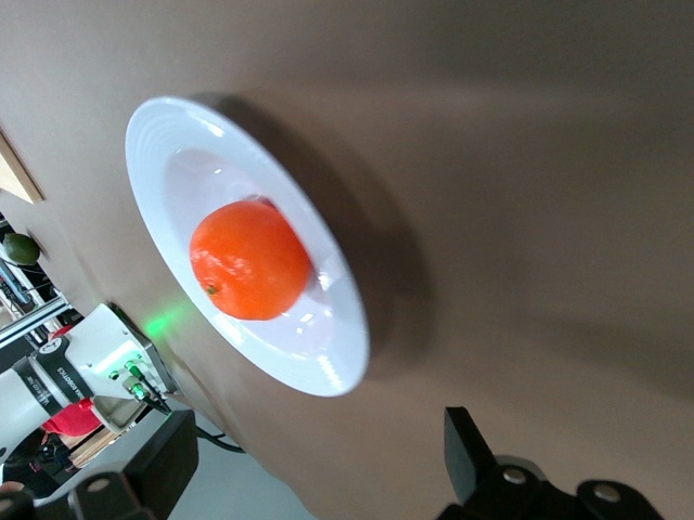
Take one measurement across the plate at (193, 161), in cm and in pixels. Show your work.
Real span ≈ 20.4 cm
Opposite edges: (141, 105), (353, 387)
Span in pixels = √((353 - 141)² + (387 - 105)²) = 353 px
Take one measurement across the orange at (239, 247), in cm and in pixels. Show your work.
Real span ≈ 7.1 cm
Opposite edges: (216, 210), (281, 312)
Span in pixels = √((281 - 216)² + (312 - 210)²) = 121 px
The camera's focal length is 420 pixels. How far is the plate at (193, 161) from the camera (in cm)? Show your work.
Depth = focal length · real span / span in pixels = 420 · 20.4 / 353 = 24.3 cm
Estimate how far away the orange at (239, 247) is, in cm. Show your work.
Depth = focal length · real span / span in pixels = 420 · 7.1 / 121 = 24.6 cm
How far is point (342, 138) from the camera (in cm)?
20.3
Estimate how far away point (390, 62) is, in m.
0.165
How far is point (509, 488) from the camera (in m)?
0.099
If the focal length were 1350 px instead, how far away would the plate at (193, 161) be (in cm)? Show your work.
Depth = focal length · real span / span in pixels = 1350 · 20.4 / 353 = 78.0 cm
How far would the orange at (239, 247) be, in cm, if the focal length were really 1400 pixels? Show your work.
Depth = focal length · real span / span in pixels = 1400 · 7.1 / 121 = 82.1 cm
